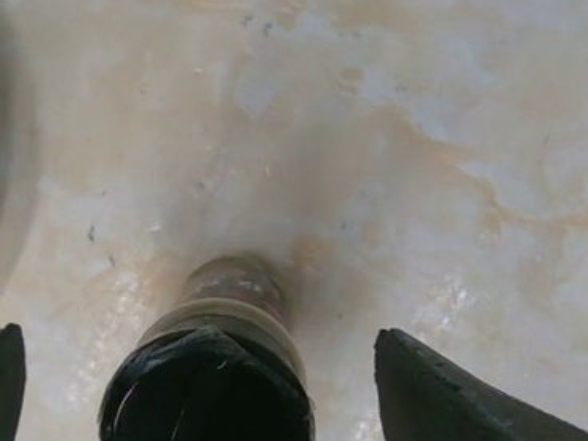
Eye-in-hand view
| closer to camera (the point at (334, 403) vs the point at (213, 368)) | point at (213, 368) |
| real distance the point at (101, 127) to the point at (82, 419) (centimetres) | 10.0 |
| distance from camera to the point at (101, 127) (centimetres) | 22.3 |
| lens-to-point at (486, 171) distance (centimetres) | 22.7 |
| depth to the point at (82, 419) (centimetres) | 23.0 |
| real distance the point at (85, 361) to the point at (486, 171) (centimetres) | 14.6 |
